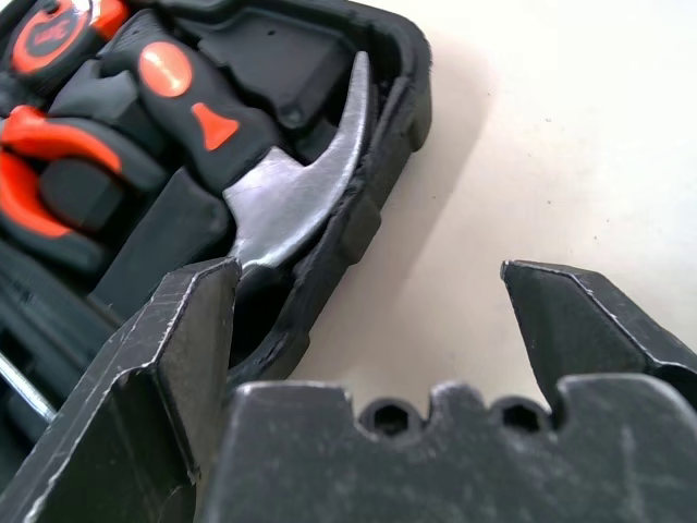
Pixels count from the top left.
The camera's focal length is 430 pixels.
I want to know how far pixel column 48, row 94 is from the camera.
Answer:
Roughly 186 mm
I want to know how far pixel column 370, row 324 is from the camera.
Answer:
Roughly 129 mm
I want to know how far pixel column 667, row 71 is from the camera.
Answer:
Roughly 133 mm
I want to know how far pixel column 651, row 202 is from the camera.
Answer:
Roughly 120 mm
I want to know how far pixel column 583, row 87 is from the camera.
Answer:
Roughly 139 mm
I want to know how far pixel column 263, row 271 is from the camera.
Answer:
Roughly 120 mm
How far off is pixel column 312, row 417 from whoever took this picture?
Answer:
Roughly 49 mm
